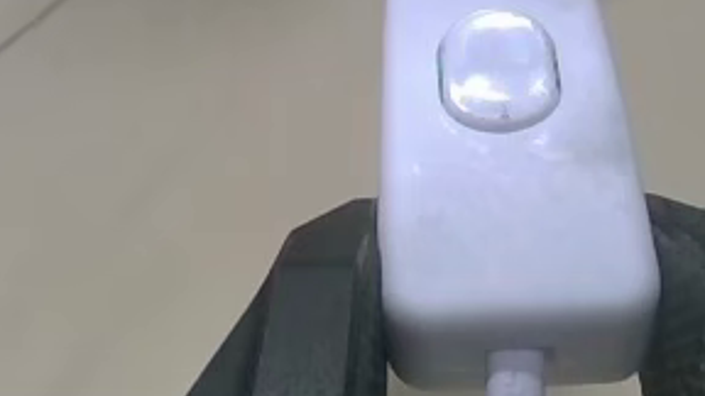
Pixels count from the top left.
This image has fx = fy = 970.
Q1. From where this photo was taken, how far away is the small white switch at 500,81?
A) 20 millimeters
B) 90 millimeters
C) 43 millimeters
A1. B

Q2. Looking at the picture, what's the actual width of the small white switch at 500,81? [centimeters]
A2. 1.1 centimeters

